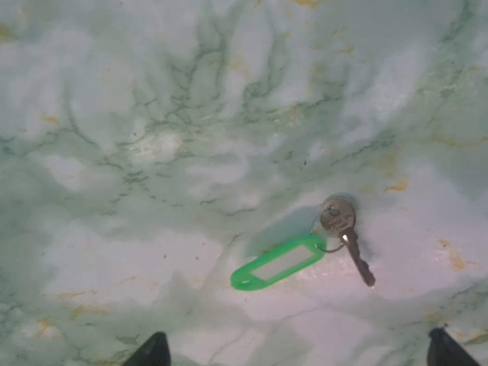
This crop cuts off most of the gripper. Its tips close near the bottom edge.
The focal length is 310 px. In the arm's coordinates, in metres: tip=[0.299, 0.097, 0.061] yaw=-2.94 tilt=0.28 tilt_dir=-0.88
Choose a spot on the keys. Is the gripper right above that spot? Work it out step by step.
Keys: pixel (277, 263)
Where the gripper would land: (307, 264)
Offset right in the picture ≈ -0.014 m
Offset up in the picture ≈ 0.000 m
Picture right, in the arm's axes = (cos(yaw), sin(yaw)) = (cos(-2.94), sin(-2.94)) = (-0.980, -0.200)
Picture up, in the arm's axes = (-sin(yaw), cos(yaw)) = (0.200, -0.980)
Move = offset right * picture right + offset up * picture up = -0.014 * (-0.980, -0.200) + 0.000 * (0.200, -0.980) = (0.014, 0.003) m
Goal = tip + move = (0.299, 0.097) + (0.014, 0.003) = (0.313, 0.100) m
Length of the move = sqrt(0.014^2 + 0.003^2) = 0.014 m
Lined up (within 0.02 m)? 0.014 < 0.02, so yes
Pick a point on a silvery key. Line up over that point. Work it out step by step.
Silvery key: pixel (342, 222)
Where the gripper would land: (307, 264)
Offset right in the picture ≈ 0.016 m
Offset up in the picture ≈ 0.021 m
Picture right, in the arm's axes = (cos(yaw), sin(yaw)) = (cos(-2.94), sin(-2.94)) = (-0.980, -0.200)
Picture up, in the arm's axes = (-sin(yaw), cos(yaw)) = (0.200, -0.980)
Move = offset right * picture right + offset up * picture up = 0.016 * (-0.980, -0.200) + 0.021 * (0.200, -0.980) = (-0.011, -0.024) m
Goal = tip + move = (0.299, 0.097) + (-0.011, -0.024) = (0.288, 0.073) m
Length of the move = sqrt((-0.011)^2 + (-0.024)^2) = 0.026 m
Lined up before the move (within 0.02 m)? 0.026 >= 0.02, so no
